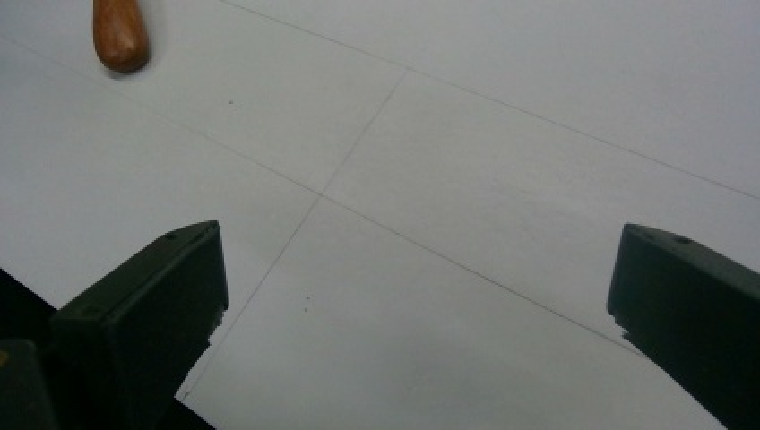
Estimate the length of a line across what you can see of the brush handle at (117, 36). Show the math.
Real size ≈ 3.1 cm
Edges: (94, 36), (147, 36)
Size in the image = 147 - 94 = 53 px
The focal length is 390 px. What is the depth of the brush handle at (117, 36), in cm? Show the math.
Depth = focal length · real size / size in the image = 390 · 3.1 / 53 = 22.8 cm
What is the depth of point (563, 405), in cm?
15.1
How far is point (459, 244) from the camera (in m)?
0.181
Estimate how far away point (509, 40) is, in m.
0.229
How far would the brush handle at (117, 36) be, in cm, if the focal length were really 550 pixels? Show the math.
Depth = focal length · real size / size in the image = 550 · 3.1 / 53 = 32.2 cm
